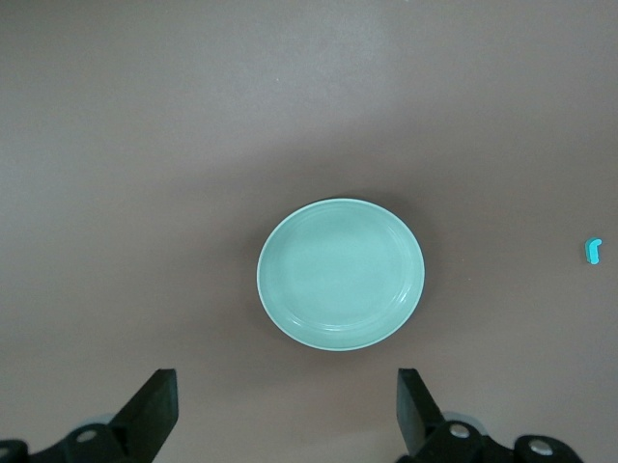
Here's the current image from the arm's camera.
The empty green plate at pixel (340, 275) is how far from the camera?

46.2 cm or so.

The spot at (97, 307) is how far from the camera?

48.1 cm or so.

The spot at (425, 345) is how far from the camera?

50.2 cm or so.

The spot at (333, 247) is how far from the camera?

45.1 cm or so.

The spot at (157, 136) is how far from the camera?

41.3 cm or so.

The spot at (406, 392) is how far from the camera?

13.3 cm or so.

